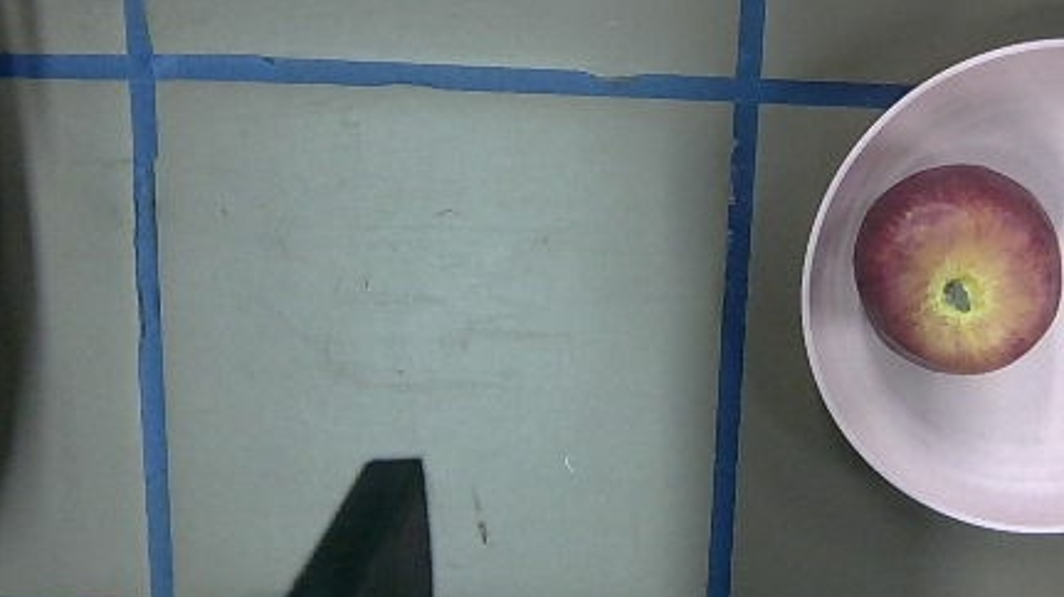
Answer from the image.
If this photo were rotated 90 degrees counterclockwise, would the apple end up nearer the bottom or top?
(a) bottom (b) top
(b)
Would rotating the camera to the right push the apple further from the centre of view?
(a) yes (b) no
(b)
